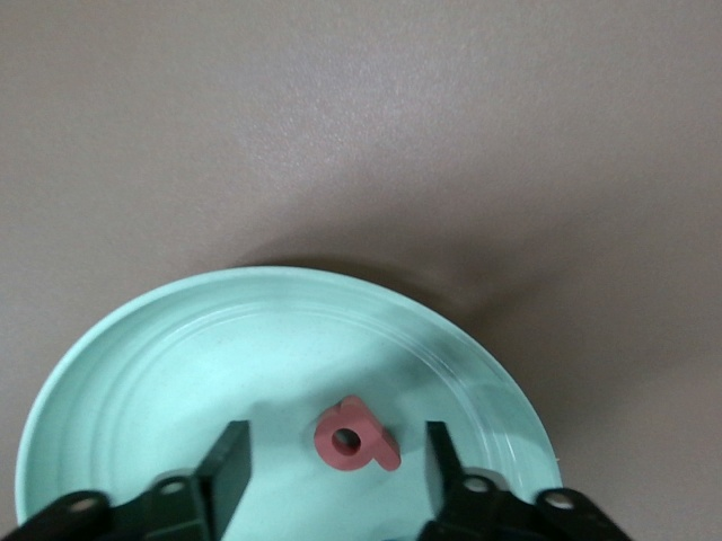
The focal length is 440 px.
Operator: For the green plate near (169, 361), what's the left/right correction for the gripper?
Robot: 0.064 m left
